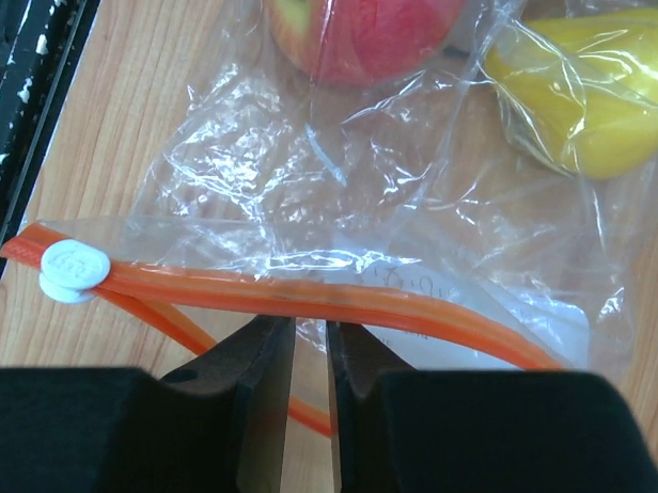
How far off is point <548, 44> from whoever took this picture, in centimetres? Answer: 18.3cm
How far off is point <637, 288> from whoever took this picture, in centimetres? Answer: 24.5cm
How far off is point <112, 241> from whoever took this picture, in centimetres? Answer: 17.2cm
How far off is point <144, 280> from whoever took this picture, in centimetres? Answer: 11.4cm
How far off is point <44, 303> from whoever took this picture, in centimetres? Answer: 17.0cm
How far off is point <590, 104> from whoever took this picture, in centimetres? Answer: 17.7cm
